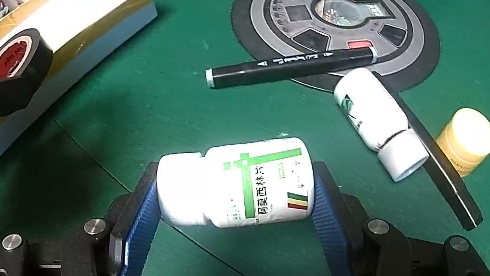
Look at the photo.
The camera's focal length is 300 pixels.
The width of the white bottle at pixel column 256, row 182 is 2.6 cm.
Of the white bottle at pixel column 256, row 182 and the marker at pixel column 278, row 69, the one nearer the lens is the white bottle.
